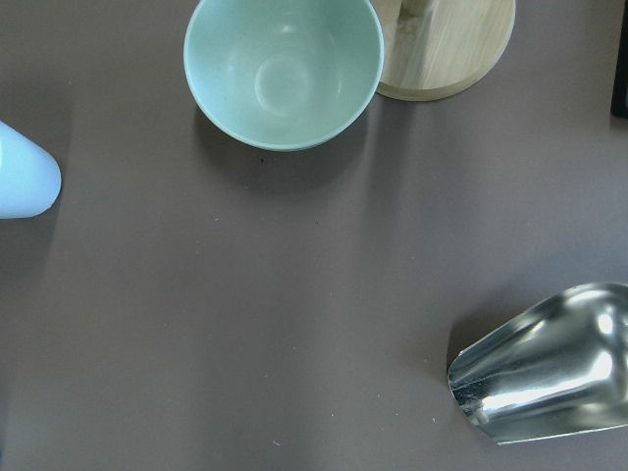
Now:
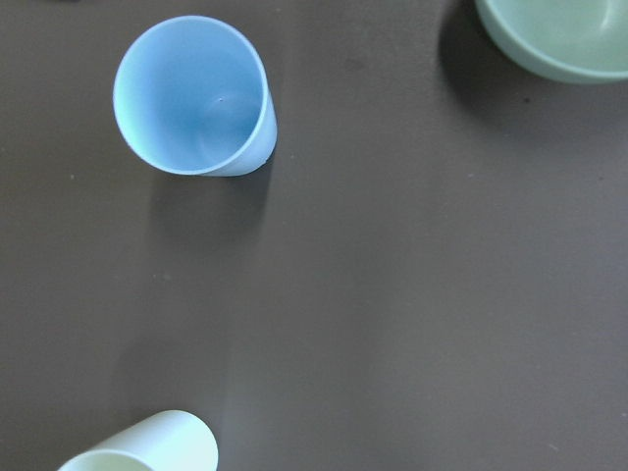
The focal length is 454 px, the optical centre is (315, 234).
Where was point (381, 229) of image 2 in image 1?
[145, 262]
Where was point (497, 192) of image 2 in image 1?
[237, 234]
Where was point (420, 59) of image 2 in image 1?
[181, 126]
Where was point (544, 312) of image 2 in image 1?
[271, 331]
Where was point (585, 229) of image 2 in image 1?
[304, 264]
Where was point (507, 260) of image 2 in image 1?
[244, 288]
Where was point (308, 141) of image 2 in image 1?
[90, 190]
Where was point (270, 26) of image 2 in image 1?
[64, 97]
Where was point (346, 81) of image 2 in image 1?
[123, 142]
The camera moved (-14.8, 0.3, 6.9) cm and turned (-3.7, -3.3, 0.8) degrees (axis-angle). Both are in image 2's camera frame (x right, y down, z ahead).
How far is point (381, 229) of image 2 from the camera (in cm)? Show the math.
In image 1: (145, 262)
Lens distortion: small
Without the rotation = (145, 262) rotated by (3.7, 3.3, -0.8) degrees = (175, 235)
Disparity in x = 175 - 381 = -206 px
Pixels from centre = 175 - 315 = -140 px
Depth = (focal length * move right - pixels from centre * move ahead) / disparity = (454 * (-14.8) - (-140) * 6.9) / (-206) = (-6719.2 - (-966)) / (-206) = -5753.2 / (-206) = 27.9 cm
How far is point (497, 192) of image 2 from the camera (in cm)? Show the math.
In image 1: (237, 234)
Lens distortion: small
Without the rotation = (237, 234) rotated by (3.7, 3.3, -0.8) degrees = (263, 206)
Disparity in x = 263 - 497 = -234 px
Pixels from centre = 263 - 315 = -52 px
Depth = (focal length * move right - pixels from centre * move ahead) / disparity = (454 * (-14.8) - (-52) * 6.9) / (-234) = (-6719.2 - (-358.8)) / (-234) = -6360.4 / (-234) = 27.2 cm
